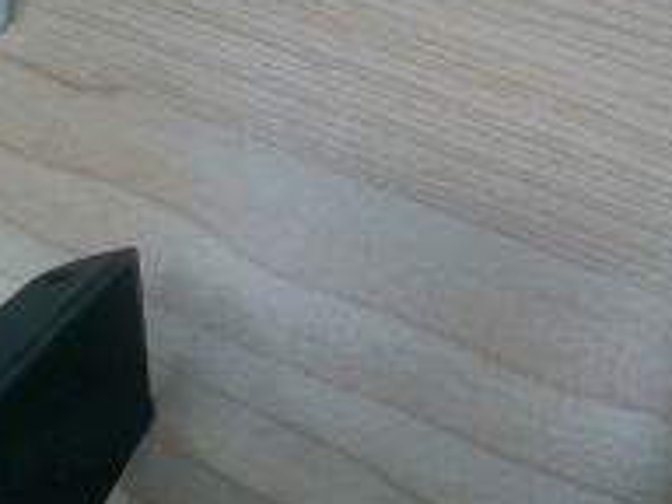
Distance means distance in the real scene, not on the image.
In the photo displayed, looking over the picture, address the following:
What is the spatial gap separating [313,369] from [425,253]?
24 mm

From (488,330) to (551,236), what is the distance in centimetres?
1.8

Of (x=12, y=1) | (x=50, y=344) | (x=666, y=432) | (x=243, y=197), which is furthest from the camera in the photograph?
(x=12, y=1)

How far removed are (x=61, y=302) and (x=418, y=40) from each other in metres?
0.08

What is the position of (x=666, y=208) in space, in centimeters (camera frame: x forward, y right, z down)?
(11.3, 5.0, -0.7)

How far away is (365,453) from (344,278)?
0.03m

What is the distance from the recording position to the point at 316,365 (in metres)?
0.10

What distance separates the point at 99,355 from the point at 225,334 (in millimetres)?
30

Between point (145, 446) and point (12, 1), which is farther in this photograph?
point (12, 1)

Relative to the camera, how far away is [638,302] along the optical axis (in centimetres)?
10.6

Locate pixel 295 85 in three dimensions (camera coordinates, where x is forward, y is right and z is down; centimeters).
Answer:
(12.8, -0.7, -2.8)

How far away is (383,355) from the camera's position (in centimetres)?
10.4

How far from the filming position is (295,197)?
0.12 meters

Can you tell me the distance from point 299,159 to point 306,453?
0.152ft

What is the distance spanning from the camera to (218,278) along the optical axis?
11.1 cm

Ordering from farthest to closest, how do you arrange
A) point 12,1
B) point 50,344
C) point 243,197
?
point 12,1 → point 243,197 → point 50,344

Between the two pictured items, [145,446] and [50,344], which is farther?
[145,446]

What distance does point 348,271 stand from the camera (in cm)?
11.1

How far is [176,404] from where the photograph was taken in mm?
102

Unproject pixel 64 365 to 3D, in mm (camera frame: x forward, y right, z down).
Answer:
(72, -25, 11)

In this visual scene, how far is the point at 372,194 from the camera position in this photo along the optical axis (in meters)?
0.12

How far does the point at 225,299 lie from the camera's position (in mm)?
109
